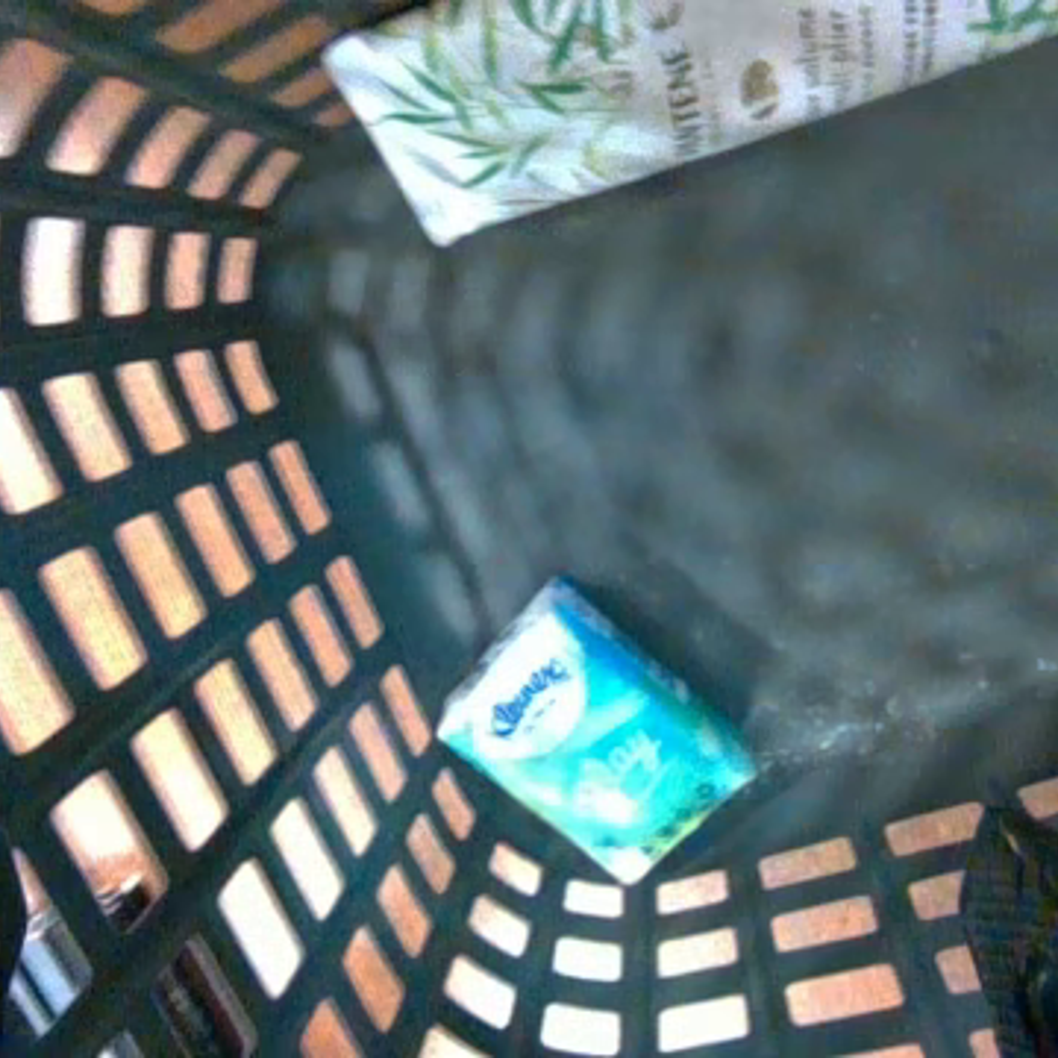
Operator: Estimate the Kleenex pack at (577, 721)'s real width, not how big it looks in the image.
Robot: About 0.074 m.
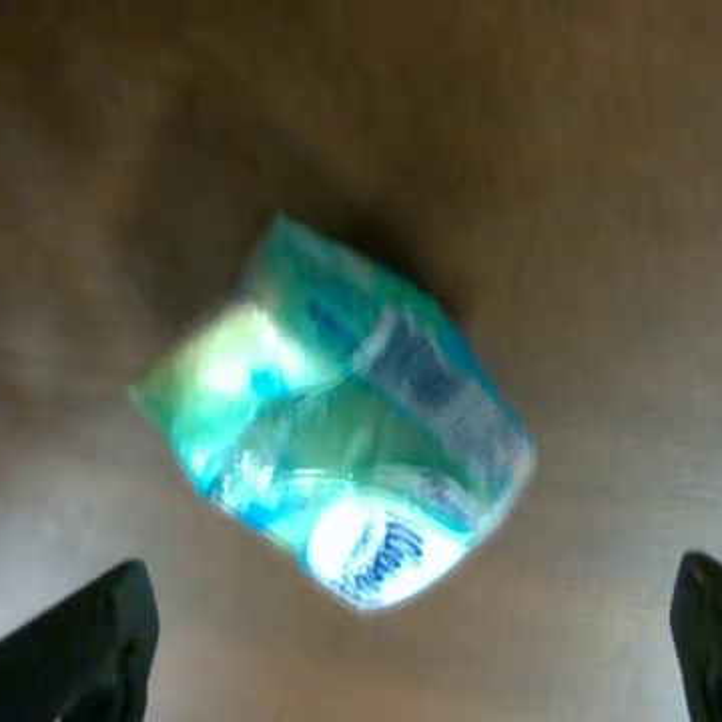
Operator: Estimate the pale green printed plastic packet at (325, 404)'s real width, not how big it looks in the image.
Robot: About 0.058 m.
